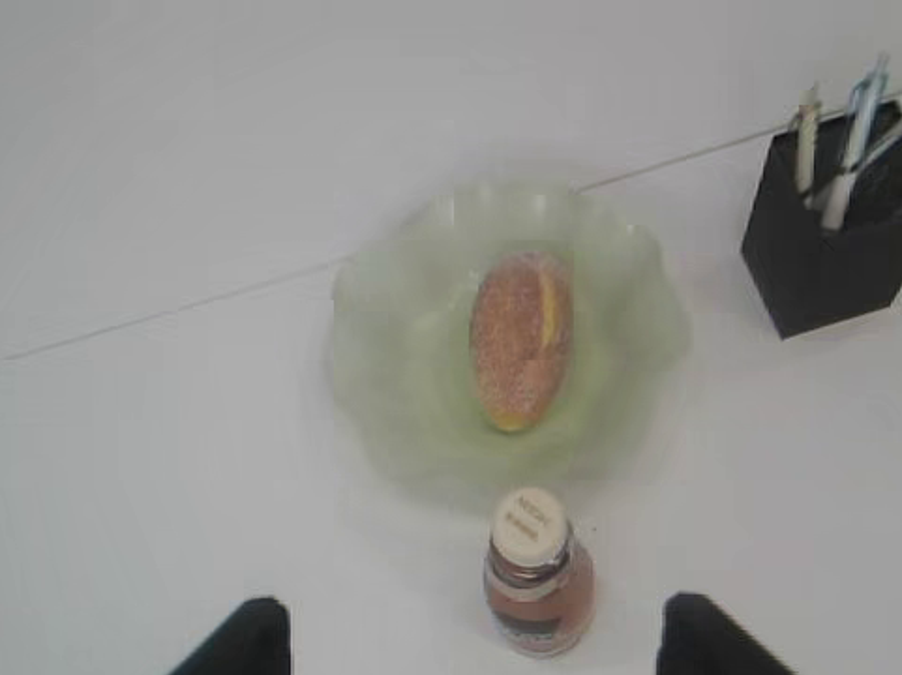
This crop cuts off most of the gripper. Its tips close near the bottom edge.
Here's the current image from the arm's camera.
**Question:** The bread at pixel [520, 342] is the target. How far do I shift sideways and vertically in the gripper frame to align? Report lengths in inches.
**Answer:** 1.3 inches right, 3.1 inches down

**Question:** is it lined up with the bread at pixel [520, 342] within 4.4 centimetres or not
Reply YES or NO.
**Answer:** NO

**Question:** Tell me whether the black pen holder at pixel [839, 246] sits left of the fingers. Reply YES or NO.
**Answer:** NO

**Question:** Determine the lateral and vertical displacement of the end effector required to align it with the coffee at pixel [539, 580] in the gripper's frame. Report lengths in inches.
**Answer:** 1.3 inches right, 5.6 inches down

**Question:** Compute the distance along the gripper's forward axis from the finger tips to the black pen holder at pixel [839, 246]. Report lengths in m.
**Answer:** around 0.392 metres

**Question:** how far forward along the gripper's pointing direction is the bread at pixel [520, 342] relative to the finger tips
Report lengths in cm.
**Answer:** around 41.9 centimetres

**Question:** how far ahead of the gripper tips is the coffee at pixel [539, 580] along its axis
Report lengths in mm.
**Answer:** around 258 millimetres

